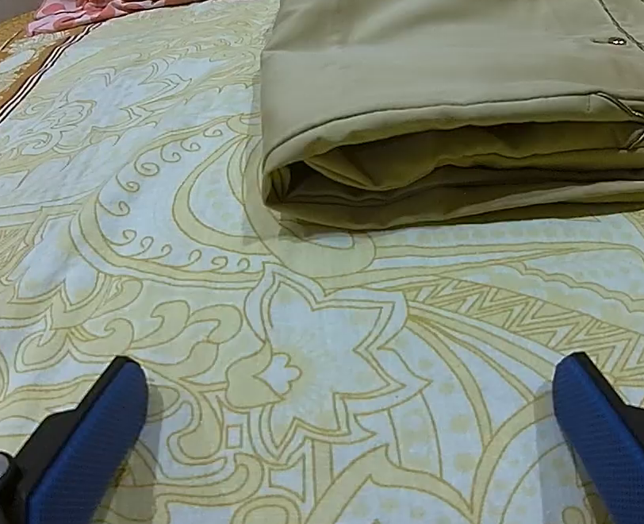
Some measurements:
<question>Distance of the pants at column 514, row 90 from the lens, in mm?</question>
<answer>140 mm</answer>
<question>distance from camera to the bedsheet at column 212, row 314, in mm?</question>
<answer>134 mm</answer>
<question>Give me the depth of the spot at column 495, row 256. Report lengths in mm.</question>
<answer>144 mm</answer>
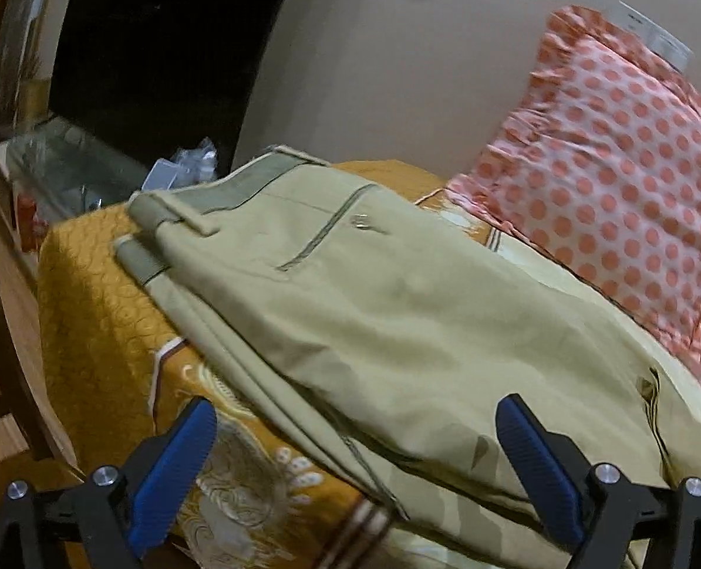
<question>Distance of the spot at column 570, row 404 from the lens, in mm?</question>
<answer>172 mm</answer>
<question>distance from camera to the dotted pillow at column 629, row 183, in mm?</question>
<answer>392 mm</answer>
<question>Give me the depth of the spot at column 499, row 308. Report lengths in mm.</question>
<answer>200 mm</answer>
